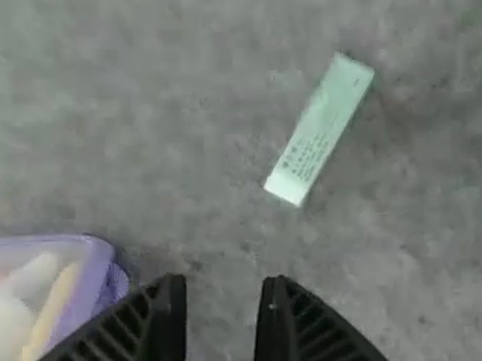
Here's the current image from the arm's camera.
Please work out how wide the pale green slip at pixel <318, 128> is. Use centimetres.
1.9 centimetres
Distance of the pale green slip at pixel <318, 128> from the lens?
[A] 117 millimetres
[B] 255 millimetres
B
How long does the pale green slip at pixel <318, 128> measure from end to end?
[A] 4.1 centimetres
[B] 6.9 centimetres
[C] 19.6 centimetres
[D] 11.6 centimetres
B
